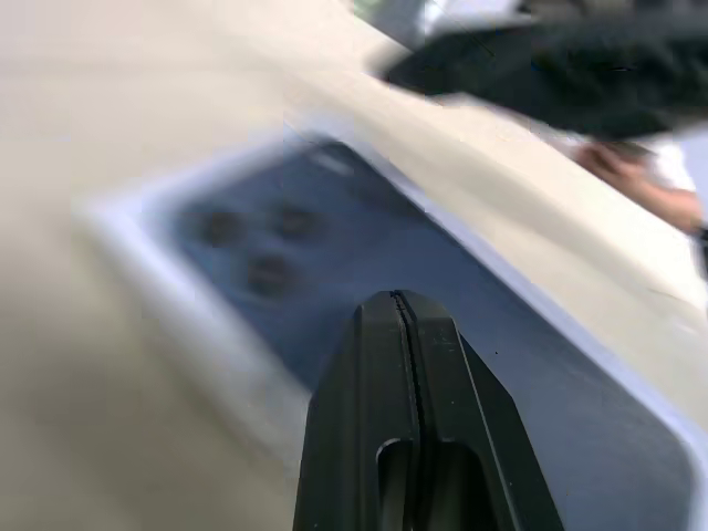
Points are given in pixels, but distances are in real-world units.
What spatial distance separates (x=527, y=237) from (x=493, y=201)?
0.035 meters

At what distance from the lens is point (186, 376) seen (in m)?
0.113

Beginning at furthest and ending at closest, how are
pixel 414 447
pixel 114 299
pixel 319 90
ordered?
pixel 319 90 > pixel 114 299 > pixel 414 447

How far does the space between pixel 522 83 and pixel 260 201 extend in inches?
3.57

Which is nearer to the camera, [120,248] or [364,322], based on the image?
[364,322]

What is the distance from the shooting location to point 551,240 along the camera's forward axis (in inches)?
11.94

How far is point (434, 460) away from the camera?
5.9cm

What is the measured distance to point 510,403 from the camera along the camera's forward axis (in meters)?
0.065

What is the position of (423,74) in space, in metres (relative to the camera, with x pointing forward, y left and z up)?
(0.136, -0.022, 0.061)

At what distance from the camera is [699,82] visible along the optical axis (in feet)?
0.465

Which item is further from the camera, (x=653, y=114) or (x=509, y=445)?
(x=653, y=114)

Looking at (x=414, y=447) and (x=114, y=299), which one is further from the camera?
(x=114, y=299)

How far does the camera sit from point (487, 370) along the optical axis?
69 mm

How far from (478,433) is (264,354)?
0.068 metres

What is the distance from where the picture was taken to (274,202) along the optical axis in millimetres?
139

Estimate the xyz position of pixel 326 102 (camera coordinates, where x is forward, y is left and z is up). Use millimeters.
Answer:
(296, 18, 113)

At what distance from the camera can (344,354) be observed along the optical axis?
7.2 centimetres

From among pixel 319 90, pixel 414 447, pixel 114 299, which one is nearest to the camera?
pixel 414 447

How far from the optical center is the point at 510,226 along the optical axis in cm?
28.6

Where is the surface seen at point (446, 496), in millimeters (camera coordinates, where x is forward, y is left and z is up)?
(60, -13, -31)

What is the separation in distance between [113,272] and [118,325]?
17 mm

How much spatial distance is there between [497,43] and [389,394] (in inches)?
4.56
